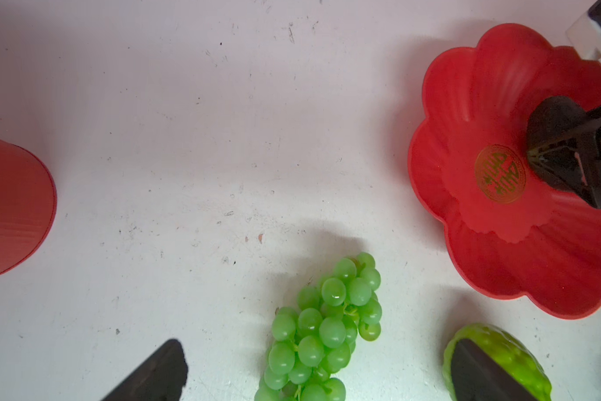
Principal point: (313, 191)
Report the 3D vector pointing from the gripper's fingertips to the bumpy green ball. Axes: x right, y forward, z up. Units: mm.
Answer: (151, 140, -67)
